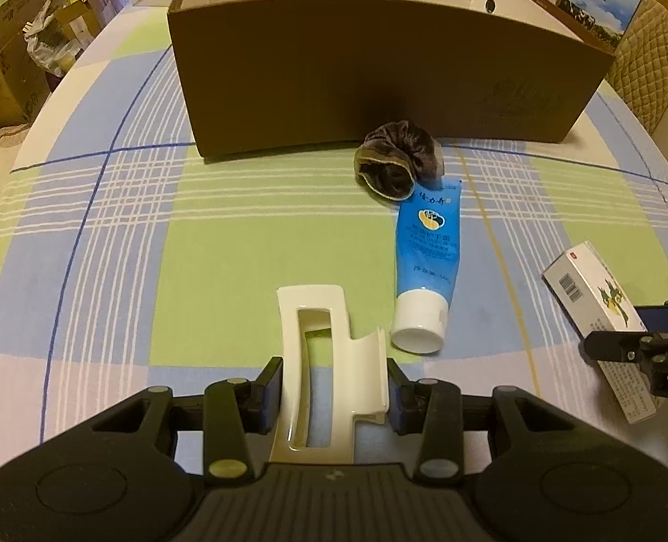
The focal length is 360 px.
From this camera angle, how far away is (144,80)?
29.4cm

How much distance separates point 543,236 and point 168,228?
0.268 meters

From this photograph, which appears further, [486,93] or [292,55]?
[486,93]

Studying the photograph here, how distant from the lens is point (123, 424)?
0.077m

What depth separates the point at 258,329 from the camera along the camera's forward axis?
19.1 cm

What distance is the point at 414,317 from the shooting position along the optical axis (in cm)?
17.1

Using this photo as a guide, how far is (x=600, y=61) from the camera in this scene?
0.202 meters

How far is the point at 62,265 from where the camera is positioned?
19.6cm

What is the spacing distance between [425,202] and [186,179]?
169 mm

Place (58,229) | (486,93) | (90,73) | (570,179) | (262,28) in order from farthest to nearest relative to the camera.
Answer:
(90,73) > (570,179) > (486,93) > (58,229) > (262,28)

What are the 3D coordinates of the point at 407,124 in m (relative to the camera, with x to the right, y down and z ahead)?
(0.052, -0.104, 0.238)

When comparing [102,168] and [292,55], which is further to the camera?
[102,168]

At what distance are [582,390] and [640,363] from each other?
50 mm

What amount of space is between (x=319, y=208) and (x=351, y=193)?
2.6cm

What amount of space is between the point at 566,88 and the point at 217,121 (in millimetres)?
280

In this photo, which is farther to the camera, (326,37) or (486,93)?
(486,93)

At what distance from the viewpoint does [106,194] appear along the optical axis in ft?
0.745

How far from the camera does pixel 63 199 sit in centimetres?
22.2

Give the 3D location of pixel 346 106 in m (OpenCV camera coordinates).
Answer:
(0.009, -0.113, 0.230)

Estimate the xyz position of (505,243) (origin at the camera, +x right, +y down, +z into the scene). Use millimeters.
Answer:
(120, -20, 234)

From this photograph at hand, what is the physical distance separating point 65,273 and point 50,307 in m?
0.026

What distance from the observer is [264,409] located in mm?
103

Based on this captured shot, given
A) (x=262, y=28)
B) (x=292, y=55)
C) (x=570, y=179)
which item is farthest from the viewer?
(x=570, y=179)
